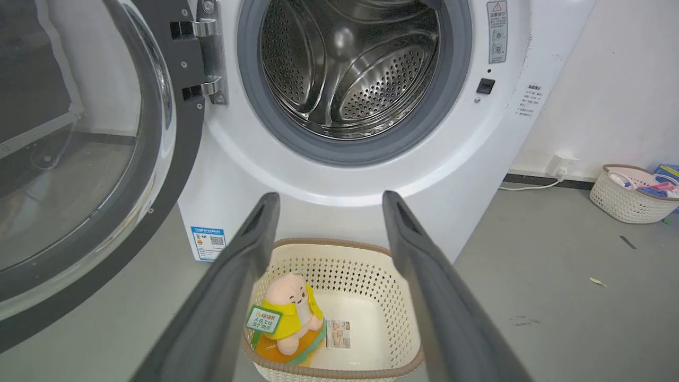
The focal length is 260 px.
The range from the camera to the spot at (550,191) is 42.7 in.
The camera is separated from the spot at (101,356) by 17.5 in.
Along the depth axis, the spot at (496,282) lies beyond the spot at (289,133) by 9.5 in.
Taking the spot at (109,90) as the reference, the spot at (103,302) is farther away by 10.6 in.
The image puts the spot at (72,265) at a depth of 8.2 in.
